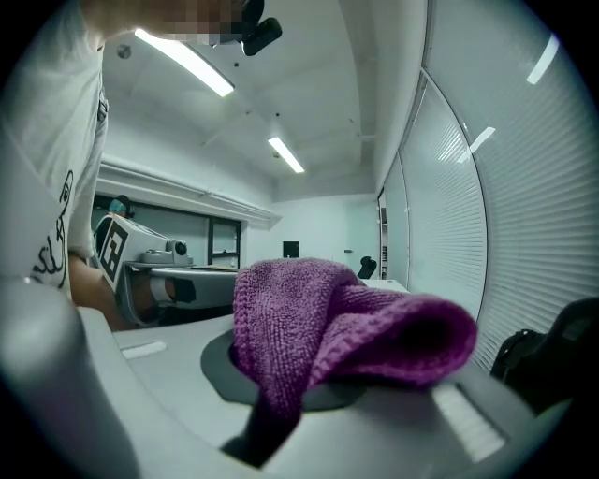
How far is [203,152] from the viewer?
2319 millimetres

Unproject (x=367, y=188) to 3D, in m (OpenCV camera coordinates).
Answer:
(1.892, -1.242, 3.458)

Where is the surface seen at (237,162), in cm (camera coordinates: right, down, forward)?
(-146.9, -180.6, 315.0)

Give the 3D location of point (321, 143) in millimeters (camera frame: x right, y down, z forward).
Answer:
(541, -1977, 2733)

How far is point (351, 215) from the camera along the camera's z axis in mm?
3600

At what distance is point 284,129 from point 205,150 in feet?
5.422

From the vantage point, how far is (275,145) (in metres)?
2.178

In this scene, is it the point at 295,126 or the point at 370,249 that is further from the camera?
the point at 370,249

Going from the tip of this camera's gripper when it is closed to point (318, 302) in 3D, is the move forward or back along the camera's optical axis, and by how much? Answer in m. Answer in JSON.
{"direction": "back", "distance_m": 0.051}

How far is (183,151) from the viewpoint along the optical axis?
1955mm

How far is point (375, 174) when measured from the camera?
3.038m

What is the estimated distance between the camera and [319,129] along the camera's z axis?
2423mm

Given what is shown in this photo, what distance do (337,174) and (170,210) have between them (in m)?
4.185

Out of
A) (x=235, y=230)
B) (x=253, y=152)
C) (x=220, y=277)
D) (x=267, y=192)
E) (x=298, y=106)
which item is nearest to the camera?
(x=220, y=277)

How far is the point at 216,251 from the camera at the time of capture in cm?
327.5

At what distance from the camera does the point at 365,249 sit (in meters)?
3.407

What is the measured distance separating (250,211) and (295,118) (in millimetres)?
2499

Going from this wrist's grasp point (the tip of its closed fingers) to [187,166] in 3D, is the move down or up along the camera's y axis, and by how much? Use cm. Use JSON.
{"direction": "up", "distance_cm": 130.1}

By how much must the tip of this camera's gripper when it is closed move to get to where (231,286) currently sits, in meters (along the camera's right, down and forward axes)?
(-0.047, -0.010, 0.002)

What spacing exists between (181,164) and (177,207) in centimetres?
79.4

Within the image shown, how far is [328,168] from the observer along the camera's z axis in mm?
3906

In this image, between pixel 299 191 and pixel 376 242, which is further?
pixel 299 191

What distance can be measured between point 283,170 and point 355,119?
8.126 ft

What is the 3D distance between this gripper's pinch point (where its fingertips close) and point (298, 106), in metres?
2.805

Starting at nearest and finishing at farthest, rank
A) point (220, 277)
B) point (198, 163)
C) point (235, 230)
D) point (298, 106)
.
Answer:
1. point (220, 277)
2. point (298, 106)
3. point (198, 163)
4. point (235, 230)

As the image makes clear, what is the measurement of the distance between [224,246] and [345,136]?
388.2 cm

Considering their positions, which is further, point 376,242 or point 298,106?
point 376,242
